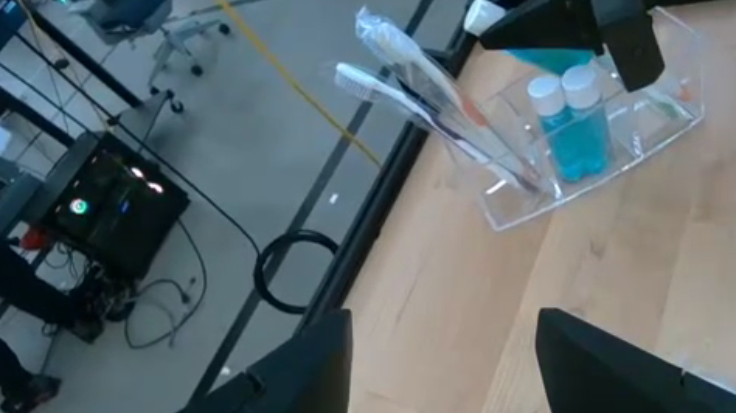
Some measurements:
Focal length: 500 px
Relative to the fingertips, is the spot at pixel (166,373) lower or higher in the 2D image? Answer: The spot at pixel (166,373) is lower in the 2D image.
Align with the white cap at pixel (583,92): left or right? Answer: To reach the white cap at pixel (583,92), the hand has to go right.
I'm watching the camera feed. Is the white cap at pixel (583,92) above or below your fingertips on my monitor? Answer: The white cap at pixel (583,92) appears above the fingertips in the image.
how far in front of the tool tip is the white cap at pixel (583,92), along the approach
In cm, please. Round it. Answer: In the pointing direction, the distance still to close between the jaws and the white cap at pixel (583,92) is 26 centimetres.
